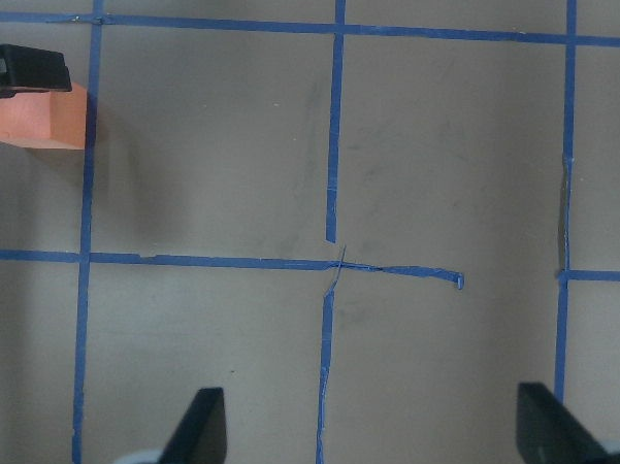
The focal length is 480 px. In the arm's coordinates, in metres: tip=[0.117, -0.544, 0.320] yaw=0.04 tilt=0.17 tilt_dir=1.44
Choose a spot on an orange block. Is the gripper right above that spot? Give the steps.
Orange block: pixel (37, 120)
Going straight down, the gripper lands at: (338, 303)
Gap right in the picture ≈ -0.261 m
Gap up in the picture ≈ 0.173 m
Picture right, in the arm's axes = (cos(yaw), sin(yaw)) = (cos(0.04), sin(0.04)) = (0.999, 0.040)
Picture up, in the arm's axes = (-sin(yaw), cos(yaw)) = (-0.040, 0.999)
Move = gap right × picture right + gap up × picture up = -0.261 × (0.999, 0.040) + 0.173 × (-0.040, 0.999) = (-0.268, 0.162) m
Goal = tip + move = (0.117, -0.544) + (-0.268, 0.162) = (-0.151, -0.382) m
Distance to move = √((-0.268)² + 0.162²) = 0.313 m
Lined up (within 0.02 m)? 0.313 ≥ 0.02, so no
